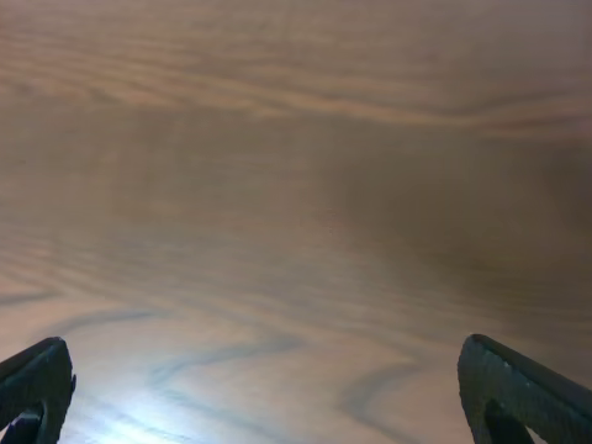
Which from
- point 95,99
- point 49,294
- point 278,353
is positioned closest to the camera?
point 278,353

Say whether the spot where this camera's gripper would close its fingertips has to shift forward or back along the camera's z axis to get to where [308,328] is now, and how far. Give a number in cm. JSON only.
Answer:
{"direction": "forward", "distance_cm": 19.6}

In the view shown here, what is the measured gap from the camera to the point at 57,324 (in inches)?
11.83

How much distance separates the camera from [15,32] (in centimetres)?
39.5

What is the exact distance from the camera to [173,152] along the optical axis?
34.1cm

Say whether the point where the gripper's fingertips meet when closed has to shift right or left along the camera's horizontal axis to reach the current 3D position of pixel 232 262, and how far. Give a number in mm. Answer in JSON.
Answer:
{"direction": "left", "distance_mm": 41}

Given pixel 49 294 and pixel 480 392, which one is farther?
pixel 49 294

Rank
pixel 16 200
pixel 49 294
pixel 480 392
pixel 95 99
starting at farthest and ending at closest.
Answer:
pixel 95 99 → pixel 16 200 → pixel 49 294 → pixel 480 392

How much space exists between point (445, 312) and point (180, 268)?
0.198 m

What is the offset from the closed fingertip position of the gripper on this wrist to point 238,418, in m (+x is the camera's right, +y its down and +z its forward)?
(-0.031, 0.102, 0.180)

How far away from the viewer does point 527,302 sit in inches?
11.38

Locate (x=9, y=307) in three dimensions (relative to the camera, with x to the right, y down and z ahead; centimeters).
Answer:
(-23.5, 7.1, 30.6)

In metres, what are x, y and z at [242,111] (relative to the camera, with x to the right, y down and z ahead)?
(-0.048, -0.097, 0.349)

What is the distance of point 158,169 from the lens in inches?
13.26

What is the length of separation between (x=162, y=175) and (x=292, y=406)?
0.209m

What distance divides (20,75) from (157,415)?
35.2cm

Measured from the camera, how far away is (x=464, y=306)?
29.0cm

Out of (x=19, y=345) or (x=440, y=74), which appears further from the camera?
(x=440, y=74)

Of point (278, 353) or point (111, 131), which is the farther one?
point (111, 131)

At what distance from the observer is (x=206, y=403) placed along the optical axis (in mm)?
279

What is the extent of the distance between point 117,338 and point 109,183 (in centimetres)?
13.2

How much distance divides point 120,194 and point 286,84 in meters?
0.174

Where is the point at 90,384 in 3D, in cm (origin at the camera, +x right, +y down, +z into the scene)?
(-15.4, 12.2, 28.6)

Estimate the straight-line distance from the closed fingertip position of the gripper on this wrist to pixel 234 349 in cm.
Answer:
20.6

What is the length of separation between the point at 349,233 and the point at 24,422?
254 mm

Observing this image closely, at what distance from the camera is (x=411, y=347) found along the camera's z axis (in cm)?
28.4

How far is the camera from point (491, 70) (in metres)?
0.346
